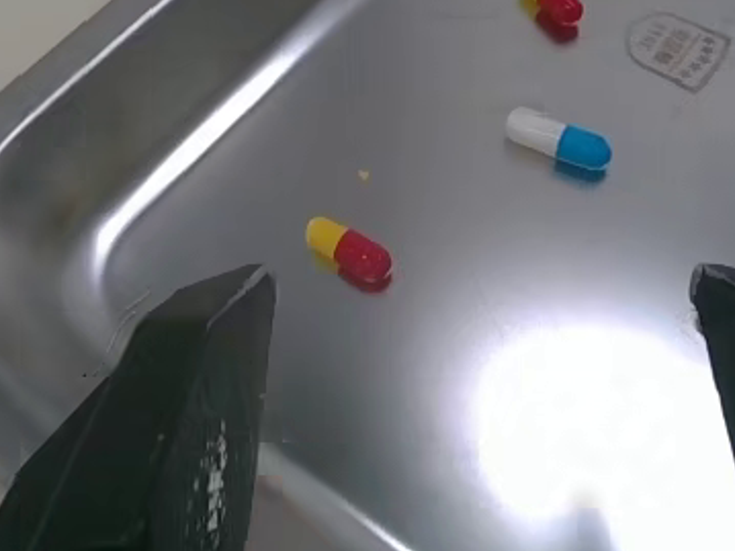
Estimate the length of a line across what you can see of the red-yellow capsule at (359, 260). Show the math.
Real span ≈ 2.0 cm
Edges: (306, 228), (390, 279)
Span in pixels = √((390 - 306)² + (279 - 228)²) = 98 px
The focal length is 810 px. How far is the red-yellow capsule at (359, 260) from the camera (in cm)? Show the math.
Distance = focal length · real span / span in pixels = 810 · 2.0 / 98 = 16.5 cm
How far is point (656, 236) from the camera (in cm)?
16.4
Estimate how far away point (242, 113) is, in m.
0.18
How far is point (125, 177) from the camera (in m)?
0.17
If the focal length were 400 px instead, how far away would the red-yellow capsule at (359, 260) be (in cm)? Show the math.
Distance = focal length · real span / span in pixels = 400 · 2.0 / 98 = 8.2 cm
